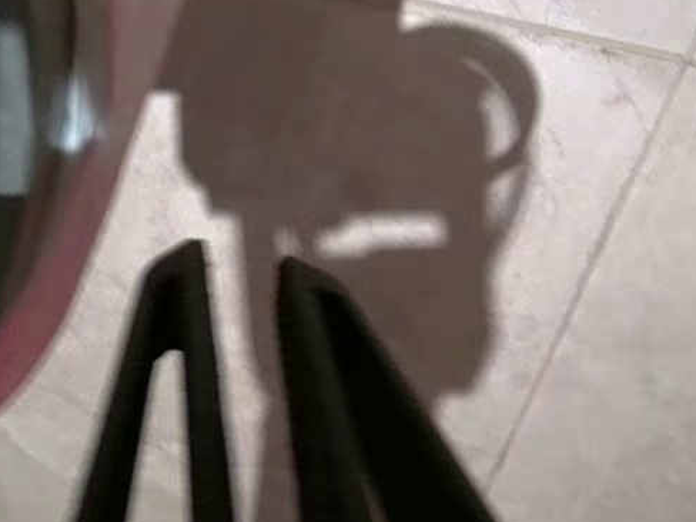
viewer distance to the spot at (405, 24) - 41 cm.
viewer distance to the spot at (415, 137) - 43 cm.
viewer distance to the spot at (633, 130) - 44 cm.
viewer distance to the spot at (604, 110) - 43 cm.
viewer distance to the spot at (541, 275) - 47 cm.
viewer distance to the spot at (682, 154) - 45 cm.
